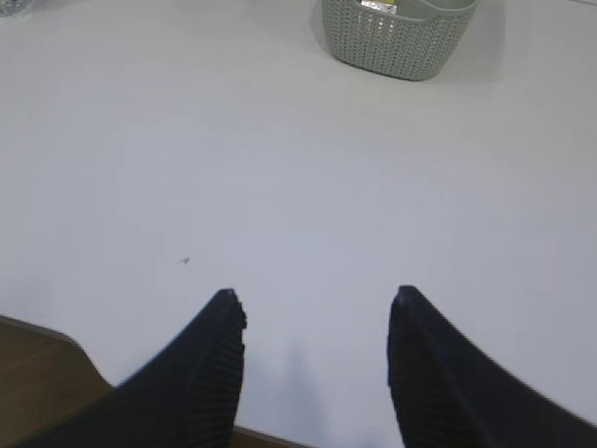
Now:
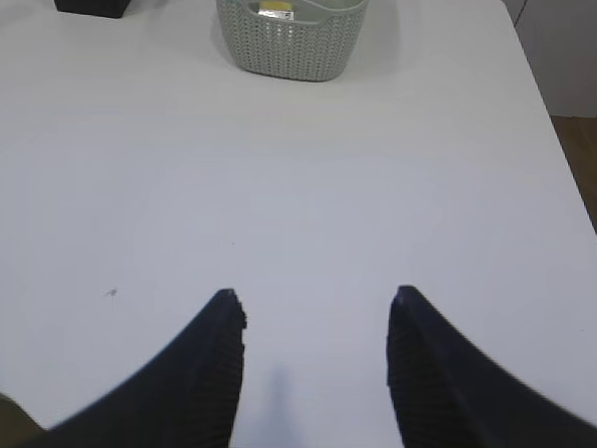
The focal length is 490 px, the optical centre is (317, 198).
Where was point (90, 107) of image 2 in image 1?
[187, 78]
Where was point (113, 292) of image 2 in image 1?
[186, 261]
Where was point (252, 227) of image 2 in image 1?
[324, 219]
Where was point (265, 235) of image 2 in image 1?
[336, 229]
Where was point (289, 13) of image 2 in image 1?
[392, 7]
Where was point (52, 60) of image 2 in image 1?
[158, 28]
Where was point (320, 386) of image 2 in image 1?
[369, 392]
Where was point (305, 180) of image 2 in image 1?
[383, 180]
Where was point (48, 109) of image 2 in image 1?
[148, 75]
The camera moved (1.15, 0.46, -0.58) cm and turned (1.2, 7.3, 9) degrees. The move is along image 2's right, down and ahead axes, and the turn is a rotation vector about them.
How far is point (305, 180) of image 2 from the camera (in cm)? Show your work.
Same point in image 1: (383, 180)
Lens distortion: small
With the camera's turn undone = (383, 180) rotated by (-1.2, -7.3, -9) degrees = (318, 185)
Parallax in x = 318 - 305 = 13 px
Pixels from centre = 318 - 317 = 1 px
Depth = (focal length * move right - pixels from centre * move ahead) / parallax = (490 * 1.15 - 1 * (-0.58)) / 13 = (563.5 - (-0.58)) / 13 = 564.08 / 13 = 43.4 cm
